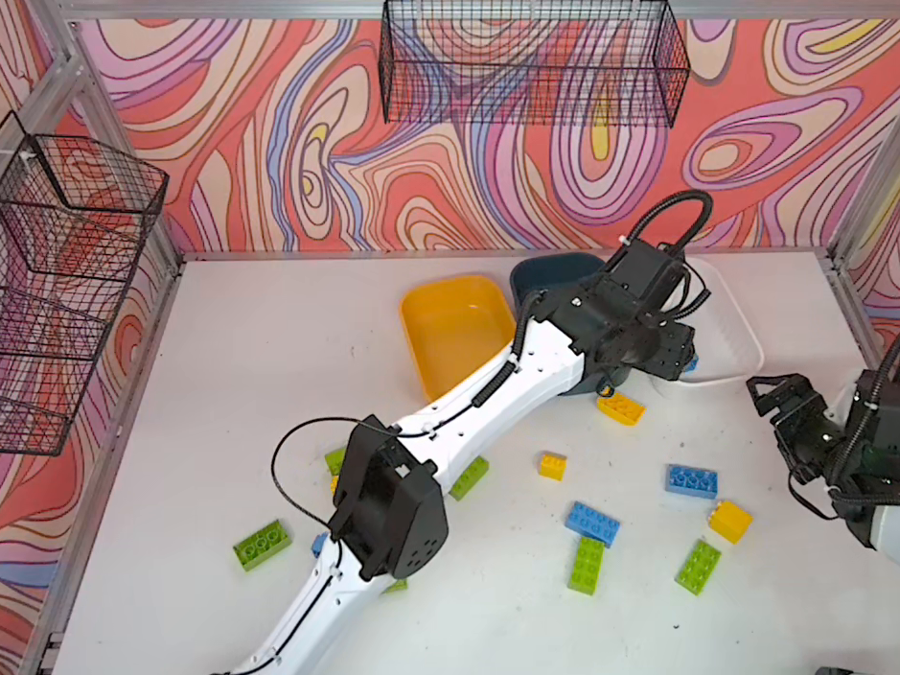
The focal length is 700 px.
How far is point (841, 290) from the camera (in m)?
1.25
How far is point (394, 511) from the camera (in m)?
0.57
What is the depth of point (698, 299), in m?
0.77
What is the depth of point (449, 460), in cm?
57.4
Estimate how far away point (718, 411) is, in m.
1.02
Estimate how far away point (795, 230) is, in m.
1.28
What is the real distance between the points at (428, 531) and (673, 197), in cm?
39.3
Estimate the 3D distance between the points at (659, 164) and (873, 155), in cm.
34.5
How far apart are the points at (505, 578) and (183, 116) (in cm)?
82.0
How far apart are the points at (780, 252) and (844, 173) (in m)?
0.17
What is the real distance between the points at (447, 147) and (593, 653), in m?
0.76
